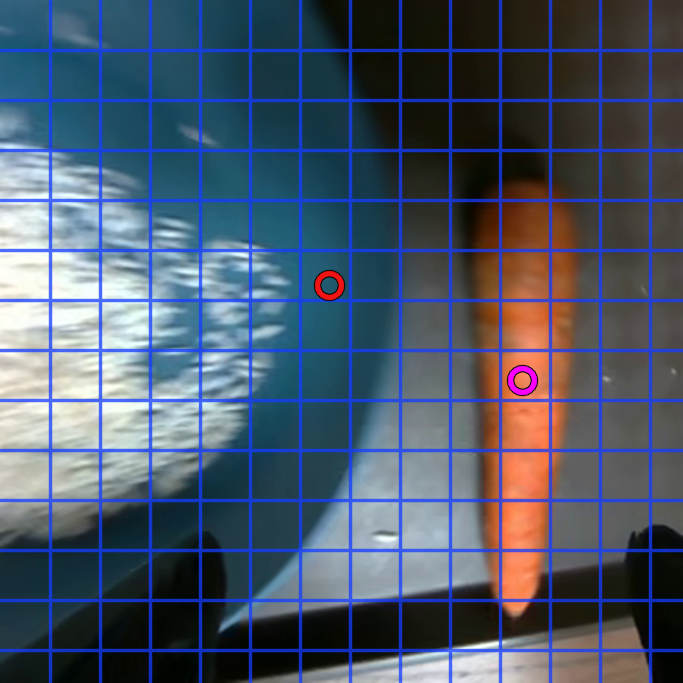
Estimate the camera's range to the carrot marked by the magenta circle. 171 mm
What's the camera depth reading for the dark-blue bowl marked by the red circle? 161 mm
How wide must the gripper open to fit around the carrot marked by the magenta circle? 24 mm
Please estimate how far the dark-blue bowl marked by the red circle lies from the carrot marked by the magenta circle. 59 mm
